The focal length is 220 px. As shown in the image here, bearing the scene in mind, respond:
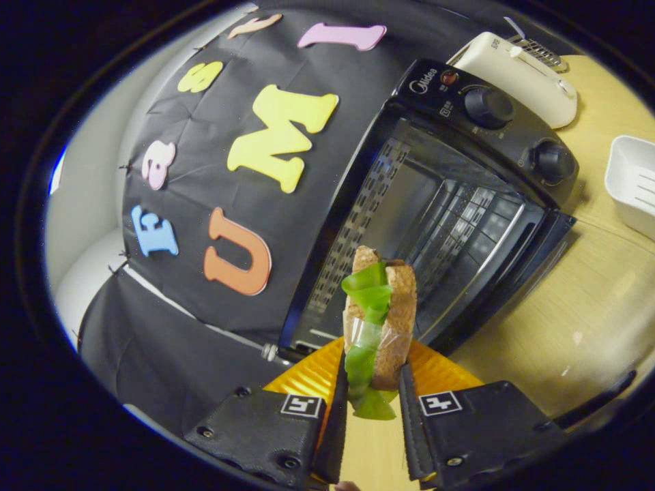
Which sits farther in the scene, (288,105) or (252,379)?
(252,379)

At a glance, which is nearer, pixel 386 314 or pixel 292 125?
pixel 386 314

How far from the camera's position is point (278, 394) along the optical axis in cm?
6.5

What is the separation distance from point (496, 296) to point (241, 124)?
2.608 feet

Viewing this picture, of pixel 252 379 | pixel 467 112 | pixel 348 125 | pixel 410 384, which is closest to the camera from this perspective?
pixel 410 384

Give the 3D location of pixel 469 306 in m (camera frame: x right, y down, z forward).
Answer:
(0.128, 0.064, 0.163)

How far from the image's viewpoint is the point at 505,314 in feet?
0.485

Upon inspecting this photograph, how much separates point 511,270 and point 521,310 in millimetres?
46

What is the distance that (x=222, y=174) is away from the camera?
656 millimetres

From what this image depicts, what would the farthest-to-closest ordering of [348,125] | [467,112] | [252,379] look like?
[252,379]
[348,125]
[467,112]

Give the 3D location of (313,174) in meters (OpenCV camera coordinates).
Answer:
(-0.045, -0.228, 0.591)

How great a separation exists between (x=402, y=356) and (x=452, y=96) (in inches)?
7.02

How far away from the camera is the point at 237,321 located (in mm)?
845

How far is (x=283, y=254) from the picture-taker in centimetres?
71.1

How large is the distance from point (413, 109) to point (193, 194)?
0.827 meters

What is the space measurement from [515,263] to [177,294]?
1.165 m

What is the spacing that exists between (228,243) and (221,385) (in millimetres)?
751

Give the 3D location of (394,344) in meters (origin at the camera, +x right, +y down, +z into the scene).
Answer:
(0.031, 0.054, 0.092)

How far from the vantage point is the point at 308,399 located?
62mm

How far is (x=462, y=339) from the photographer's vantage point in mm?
170

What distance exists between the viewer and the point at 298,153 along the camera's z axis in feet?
1.907

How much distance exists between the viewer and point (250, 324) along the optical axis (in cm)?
84.1

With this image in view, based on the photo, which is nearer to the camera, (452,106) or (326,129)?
(452,106)
